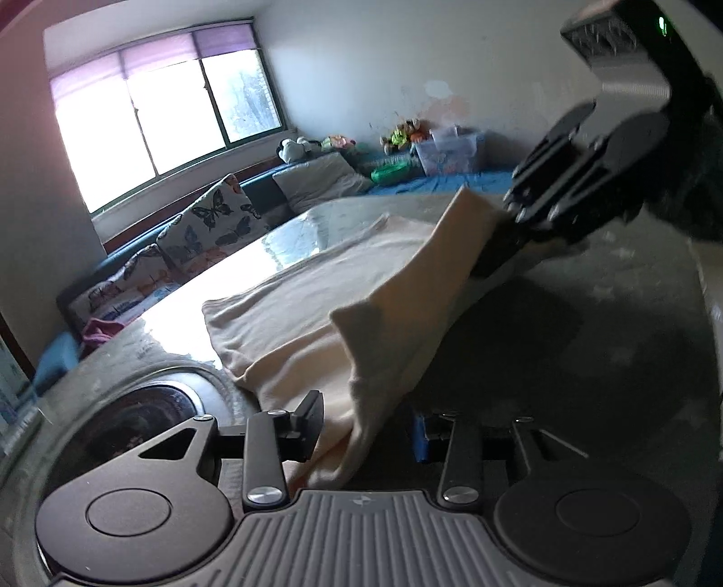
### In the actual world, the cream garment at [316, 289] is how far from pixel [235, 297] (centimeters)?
11.4 cm

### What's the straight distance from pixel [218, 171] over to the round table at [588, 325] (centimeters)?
286.5 cm

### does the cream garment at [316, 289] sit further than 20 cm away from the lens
yes

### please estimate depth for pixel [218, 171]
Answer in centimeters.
241.5 cm

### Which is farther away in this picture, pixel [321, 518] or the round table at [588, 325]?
the round table at [588, 325]

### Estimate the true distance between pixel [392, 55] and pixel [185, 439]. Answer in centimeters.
254.9 cm

